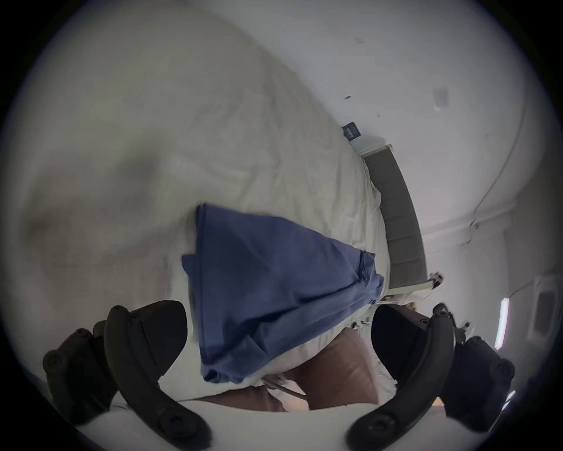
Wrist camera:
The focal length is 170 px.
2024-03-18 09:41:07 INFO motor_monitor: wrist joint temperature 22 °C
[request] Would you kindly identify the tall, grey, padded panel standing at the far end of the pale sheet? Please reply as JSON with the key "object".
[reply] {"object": "headboard"}
[request] Camera-to-spot at (268, 281) range?
[reply] The depth is 17.8 cm.
[request] What is the distance between the camera and the spot at pixel (417, 250)?
[reply] 85.6 cm or so.
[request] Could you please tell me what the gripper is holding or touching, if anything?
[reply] The gripper does not appear to be holding anything; its jaws are open.
[request] Judging by depth only, is the spot at pixel (377, 174) nearer to the viewer than the spot at pixel (336, 154)?
[reply] nope
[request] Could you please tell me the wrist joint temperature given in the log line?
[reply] 22 °C
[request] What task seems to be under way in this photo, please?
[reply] It looks like a piece of cloth is being handled, perhaps to fold it or tidy it up.
